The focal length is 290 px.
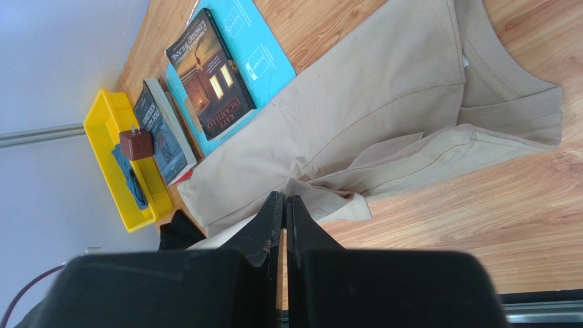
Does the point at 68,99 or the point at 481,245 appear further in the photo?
the point at 68,99

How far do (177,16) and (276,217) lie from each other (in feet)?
1.962

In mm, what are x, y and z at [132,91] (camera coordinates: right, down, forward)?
(-415, -191, 781)

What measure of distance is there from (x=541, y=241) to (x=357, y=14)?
317 millimetres

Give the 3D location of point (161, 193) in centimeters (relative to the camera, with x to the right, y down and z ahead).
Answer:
(-33.3, 8.0, 77.4)

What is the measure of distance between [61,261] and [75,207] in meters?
0.151

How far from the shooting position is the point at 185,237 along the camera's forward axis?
2.440ft

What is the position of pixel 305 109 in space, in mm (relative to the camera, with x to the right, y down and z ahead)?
(26, -79, 431)

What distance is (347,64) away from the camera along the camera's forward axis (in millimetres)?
372

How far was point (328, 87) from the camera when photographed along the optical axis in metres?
0.398

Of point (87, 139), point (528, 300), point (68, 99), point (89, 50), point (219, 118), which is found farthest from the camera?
point (87, 139)

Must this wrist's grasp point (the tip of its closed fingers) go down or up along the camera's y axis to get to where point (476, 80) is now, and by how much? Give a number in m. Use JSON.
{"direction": "up", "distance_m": 0.101}

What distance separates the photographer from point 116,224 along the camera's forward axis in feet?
3.002

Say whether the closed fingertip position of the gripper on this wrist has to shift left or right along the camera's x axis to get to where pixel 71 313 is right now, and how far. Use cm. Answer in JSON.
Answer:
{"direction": "left", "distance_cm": 2.2}

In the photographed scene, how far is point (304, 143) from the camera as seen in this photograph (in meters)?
0.441

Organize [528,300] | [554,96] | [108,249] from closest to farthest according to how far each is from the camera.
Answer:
[554,96] → [528,300] → [108,249]

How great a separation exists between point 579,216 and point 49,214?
1.093 m

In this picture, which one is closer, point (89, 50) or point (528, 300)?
point (528, 300)

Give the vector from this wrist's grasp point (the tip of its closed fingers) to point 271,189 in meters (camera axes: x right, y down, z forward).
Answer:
(-0.028, 0.029, 0.372)

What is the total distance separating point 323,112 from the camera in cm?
41.1

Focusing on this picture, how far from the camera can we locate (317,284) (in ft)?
0.105

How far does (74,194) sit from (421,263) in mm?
1071

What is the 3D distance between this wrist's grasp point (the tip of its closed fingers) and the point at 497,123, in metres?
0.262

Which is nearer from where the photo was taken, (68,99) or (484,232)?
(484,232)

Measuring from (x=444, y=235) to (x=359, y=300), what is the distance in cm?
38.1

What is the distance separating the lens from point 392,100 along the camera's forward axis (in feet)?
1.156

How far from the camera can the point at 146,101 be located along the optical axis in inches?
26.15
